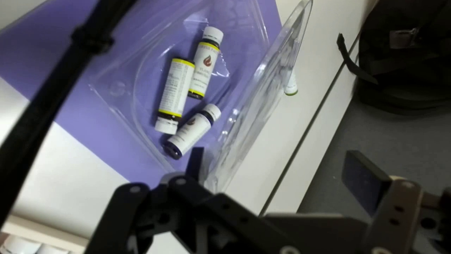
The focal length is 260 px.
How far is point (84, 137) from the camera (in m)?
0.228
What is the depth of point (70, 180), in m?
0.227
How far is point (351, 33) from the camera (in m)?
0.690
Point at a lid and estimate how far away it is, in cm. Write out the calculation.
Location: (213, 34)
Opposite edges: (204, 31), (222, 38)
Apparent span = √((222 − 204)² + (38 − 31)²) = 19 px
Real span ≈ 2.2 cm
Depth = focal length × real span / apparent span = 260 × 2.2 / 19 = 30.1 cm
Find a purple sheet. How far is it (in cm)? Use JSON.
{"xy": [35, 40], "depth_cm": 18.7}
